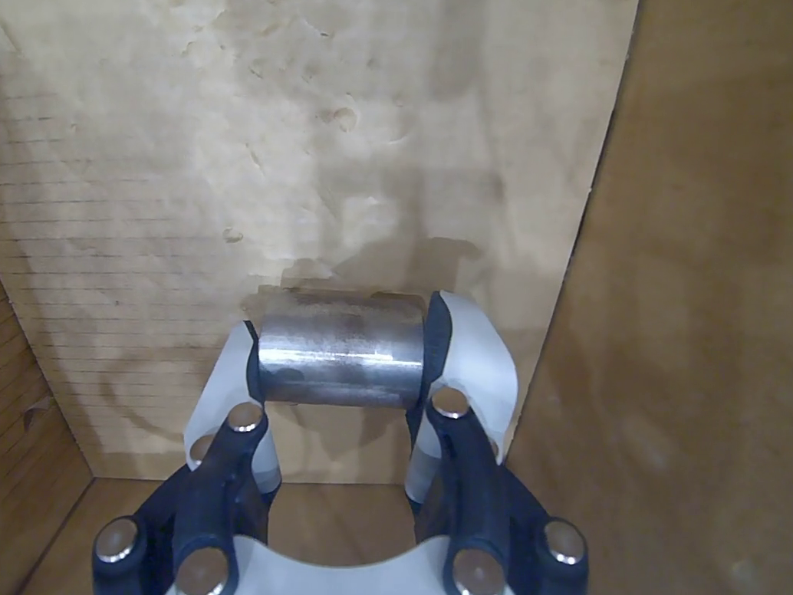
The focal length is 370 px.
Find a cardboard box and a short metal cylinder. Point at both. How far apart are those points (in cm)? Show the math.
Cardboard box: pixel (261, 94), depth ~ 10.9 cm
Short metal cylinder: pixel (339, 359), depth ~ 10.8 cm
Difference in the image plane ~ 8.3 cm
Depth difference = 10.9 - 10.8 = 0.1 cm
Straight-line distance = sqrt(difference in the image plane**2 + depth difference**2) = sqrt(8.3**2 + 0.1**2) = 8.3 cm
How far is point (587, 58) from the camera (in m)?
0.10
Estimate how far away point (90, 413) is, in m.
0.17
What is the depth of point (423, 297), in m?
0.14
